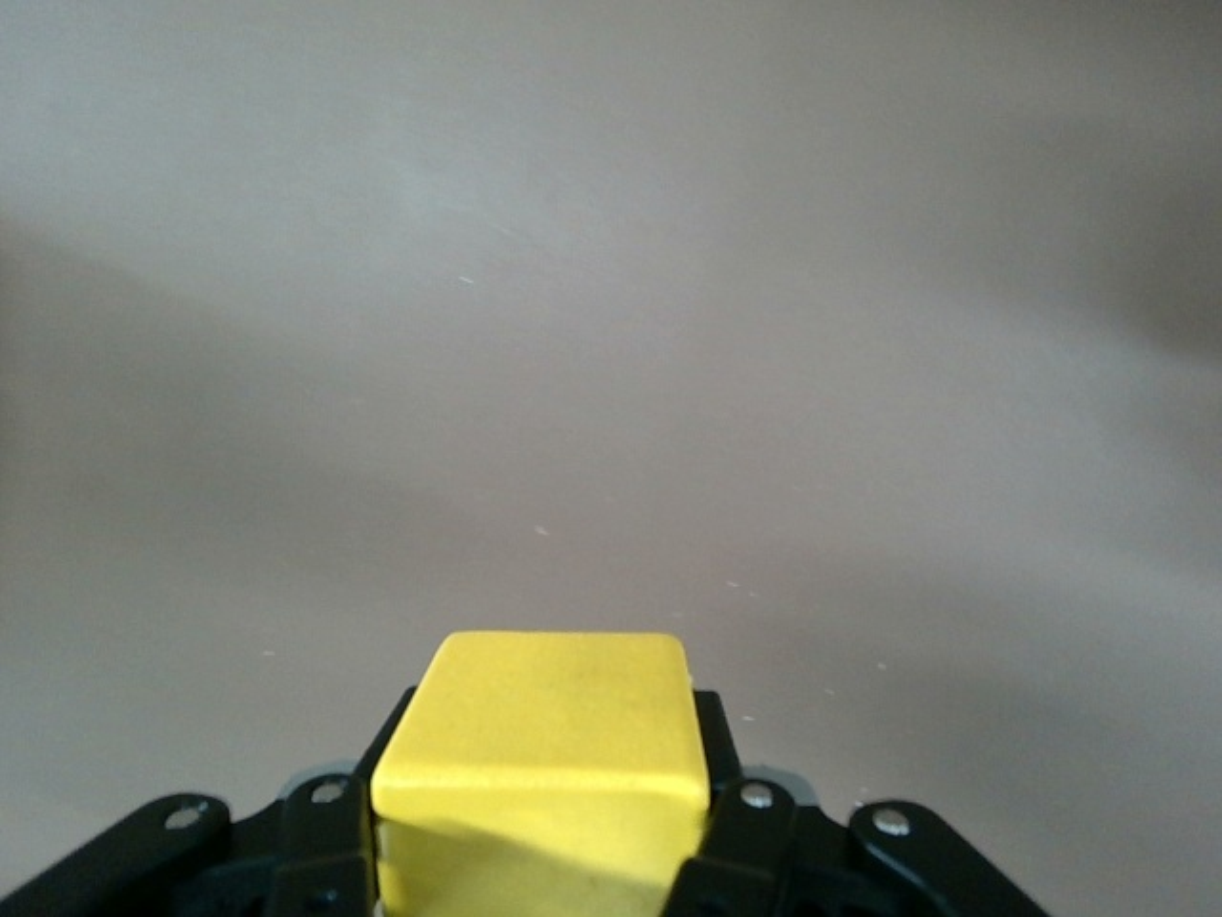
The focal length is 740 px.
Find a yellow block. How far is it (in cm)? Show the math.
Location: (541, 778)
Opposite edges: (375, 774), (705, 774)
Size in pixels = 705 - 375 = 330 px
True size ≈ 4.9 cm
Depth = focal length * true size / size in pixels = 740 * 4.9 / 330 = 11.0 cm
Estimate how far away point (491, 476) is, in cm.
41.7
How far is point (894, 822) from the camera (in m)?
0.104
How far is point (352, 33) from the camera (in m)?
0.397
